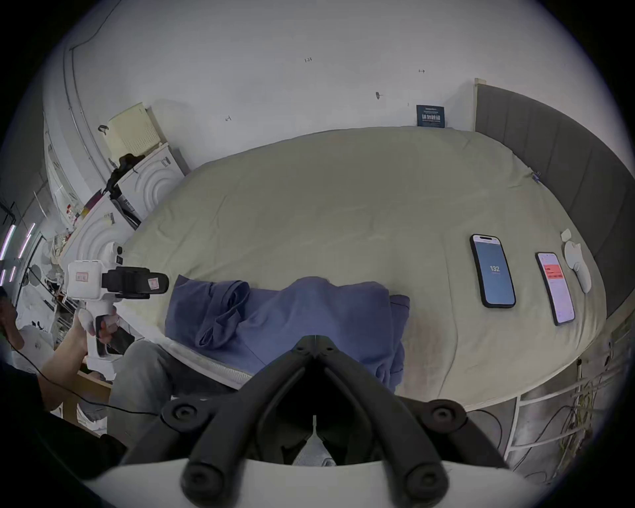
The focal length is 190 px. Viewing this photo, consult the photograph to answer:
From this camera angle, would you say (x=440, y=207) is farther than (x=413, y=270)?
Yes

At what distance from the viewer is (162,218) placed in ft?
2.416

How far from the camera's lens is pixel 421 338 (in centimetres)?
22.1

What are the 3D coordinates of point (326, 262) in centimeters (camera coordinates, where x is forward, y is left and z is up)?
(34.0, -1.6, -1.5)

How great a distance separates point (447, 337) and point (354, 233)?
0.252 metres

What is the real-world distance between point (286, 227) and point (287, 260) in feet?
0.322

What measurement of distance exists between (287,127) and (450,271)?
3.953 ft

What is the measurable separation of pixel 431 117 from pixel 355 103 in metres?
0.460

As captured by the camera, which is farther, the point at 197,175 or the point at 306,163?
the point at 197,175

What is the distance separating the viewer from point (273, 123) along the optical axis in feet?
3.298

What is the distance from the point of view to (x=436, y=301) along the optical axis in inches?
9.69

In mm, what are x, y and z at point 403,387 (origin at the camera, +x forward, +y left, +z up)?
(187, -111, -173)

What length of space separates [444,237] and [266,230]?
0.392m

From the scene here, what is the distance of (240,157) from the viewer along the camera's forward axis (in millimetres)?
1002

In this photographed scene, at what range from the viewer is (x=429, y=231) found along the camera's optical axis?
1.070 ft

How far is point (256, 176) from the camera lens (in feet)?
2.245

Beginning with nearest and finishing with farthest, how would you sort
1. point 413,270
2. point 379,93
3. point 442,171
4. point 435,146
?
1. point 413,270
2. point 442,171
3. point 435,146
4. point 379,93

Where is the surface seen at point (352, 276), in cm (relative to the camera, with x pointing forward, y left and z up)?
(31.1, -5.8, -3.7)

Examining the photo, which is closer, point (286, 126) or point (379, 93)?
point (379, 93)

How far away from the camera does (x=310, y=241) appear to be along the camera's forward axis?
38.1cm

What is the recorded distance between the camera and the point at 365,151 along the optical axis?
0.621m

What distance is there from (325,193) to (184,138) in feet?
5.010

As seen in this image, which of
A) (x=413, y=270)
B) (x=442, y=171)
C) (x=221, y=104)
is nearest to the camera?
(x=413, y=270)
